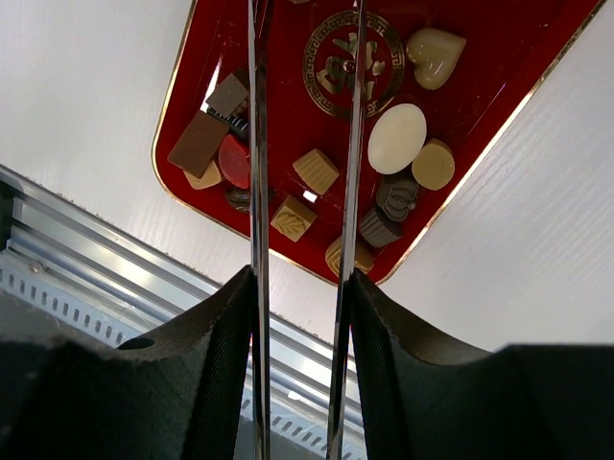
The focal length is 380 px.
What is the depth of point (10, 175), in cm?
28.5
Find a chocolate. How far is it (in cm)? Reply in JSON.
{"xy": [380, 232], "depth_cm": 22.3}
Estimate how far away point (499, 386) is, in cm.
3.7
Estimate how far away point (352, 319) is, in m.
0.122
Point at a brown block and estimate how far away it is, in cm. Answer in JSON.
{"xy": [193, 153], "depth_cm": 21.6}
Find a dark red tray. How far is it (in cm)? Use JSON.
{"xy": [516, 37], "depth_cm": 18.0}
